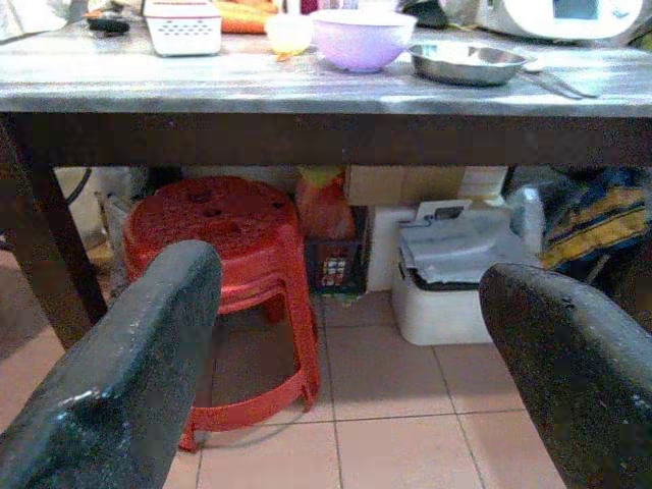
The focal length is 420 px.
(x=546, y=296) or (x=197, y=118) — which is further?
(x=197, y=118)

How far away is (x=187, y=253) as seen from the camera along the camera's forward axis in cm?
9.0

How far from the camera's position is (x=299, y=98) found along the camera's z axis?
0.463 m

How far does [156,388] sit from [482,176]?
1.183 metres

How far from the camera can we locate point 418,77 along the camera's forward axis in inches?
21.74

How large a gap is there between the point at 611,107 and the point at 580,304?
1.782 feet

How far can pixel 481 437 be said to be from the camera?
0.915 m

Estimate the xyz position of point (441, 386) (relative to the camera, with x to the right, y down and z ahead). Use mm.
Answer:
(270, 342, 1015)

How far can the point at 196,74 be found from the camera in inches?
21.07

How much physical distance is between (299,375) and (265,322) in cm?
31.3

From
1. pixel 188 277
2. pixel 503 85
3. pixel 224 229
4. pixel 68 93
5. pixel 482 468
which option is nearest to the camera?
pixel 188 277

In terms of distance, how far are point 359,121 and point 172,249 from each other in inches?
16.88

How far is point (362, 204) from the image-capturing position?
110.0cm

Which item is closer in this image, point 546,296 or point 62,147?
point 546,296

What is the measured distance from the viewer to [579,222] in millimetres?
1038

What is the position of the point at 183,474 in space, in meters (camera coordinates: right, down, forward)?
(-0.294, 0.457, 0.833)

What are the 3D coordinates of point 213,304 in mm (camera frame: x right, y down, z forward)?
(-27, 13, 97)

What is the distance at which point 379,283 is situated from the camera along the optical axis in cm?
124.6

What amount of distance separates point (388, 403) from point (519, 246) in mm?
507

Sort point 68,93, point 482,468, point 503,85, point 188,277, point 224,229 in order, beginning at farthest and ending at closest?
point 482,468, point 224,229, point 503,85, point 68,93, point 188,277

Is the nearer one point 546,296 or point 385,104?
point 546,296

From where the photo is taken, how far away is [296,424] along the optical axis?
92.3cm

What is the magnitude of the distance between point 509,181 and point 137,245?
1020 millimetres
